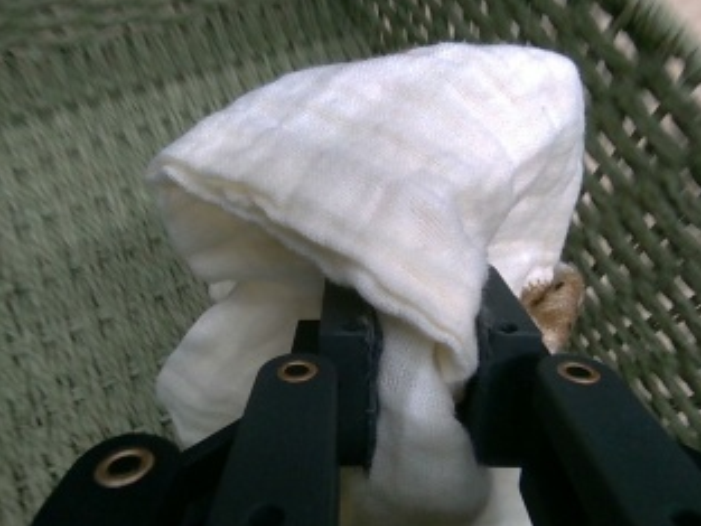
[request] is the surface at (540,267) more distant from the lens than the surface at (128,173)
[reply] no
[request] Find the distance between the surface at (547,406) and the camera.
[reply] The depth is 6.6 cm.
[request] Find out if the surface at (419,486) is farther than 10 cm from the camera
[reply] no
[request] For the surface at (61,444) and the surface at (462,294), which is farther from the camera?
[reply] I'd go with the surface at (61,444).
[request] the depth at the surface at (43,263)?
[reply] It's 20.5 cm away.
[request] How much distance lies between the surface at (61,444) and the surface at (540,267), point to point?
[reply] About 17.7 cm.
